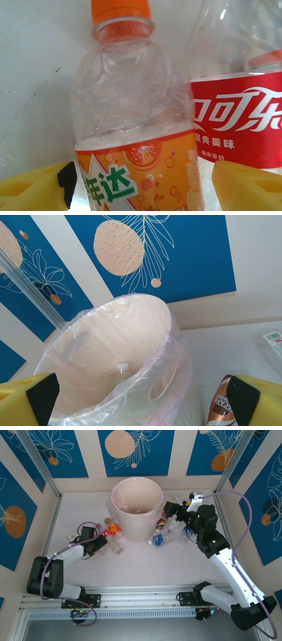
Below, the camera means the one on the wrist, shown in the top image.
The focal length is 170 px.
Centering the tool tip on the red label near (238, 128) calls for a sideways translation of 4 cm right.
